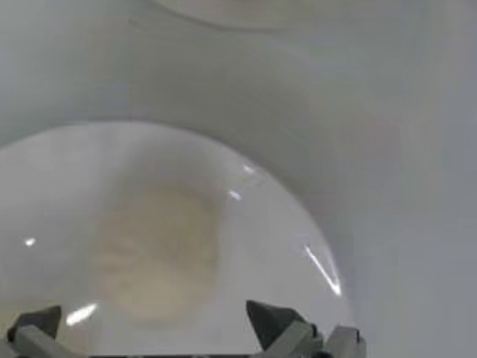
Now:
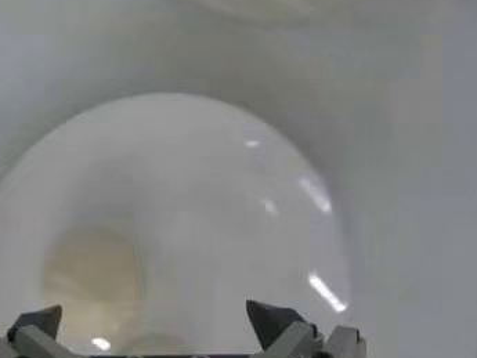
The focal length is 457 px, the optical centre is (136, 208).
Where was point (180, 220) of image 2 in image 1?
[139, 288]
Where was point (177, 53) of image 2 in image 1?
[133, 69]
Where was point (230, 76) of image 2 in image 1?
[202, 99]
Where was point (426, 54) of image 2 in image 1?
[443, 70]
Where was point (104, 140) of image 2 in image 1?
[31, 187]
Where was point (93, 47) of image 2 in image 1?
[19, 62]
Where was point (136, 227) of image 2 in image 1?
[79, 300]
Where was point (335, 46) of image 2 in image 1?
[333, 60]
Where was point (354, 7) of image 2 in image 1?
[356, 12]
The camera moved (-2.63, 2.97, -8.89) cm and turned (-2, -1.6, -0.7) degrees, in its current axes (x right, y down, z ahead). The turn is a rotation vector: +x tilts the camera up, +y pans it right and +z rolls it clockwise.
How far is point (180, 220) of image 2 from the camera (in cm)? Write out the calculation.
In image 1: (139, 288)
Lens distortion: small
With the camera's turn undone = (139, 288) rotated by (2, 1.6, 0.7) degrees = (151, 272)
Disparity in y = 272 - 220 = 52 px
Pixels from centre = 272 - 208 = 64 px
Depth = (focal length · move down - pixels from centre · move ahead) / disparity = (457 · 2.97 - 64 · (-8.89)) / 52 = (1357.29 - (-568.96)) / 52 = 1926.25 / 52 = 37.0 cm
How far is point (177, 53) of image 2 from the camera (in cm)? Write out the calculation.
In image 1: (133, 69)
Lens distortion: small
With the camera's turn undone = (133, 69) rotated by (2, 1.6, 0.7) degrees = (148, 51)
Disparity in x = 148 - 177 = -29 px
Pixels from centre = 148 - 136 = 12 px
Depth = (focal length · move right - pixels from centre · move ahead) / disparity = (457 · (-2.63) - 12 · (-8.89)) / (-29) = (-1201.91 - (-106.68)) / (-29) = -1095.23 / (-29) = 37.8 cm
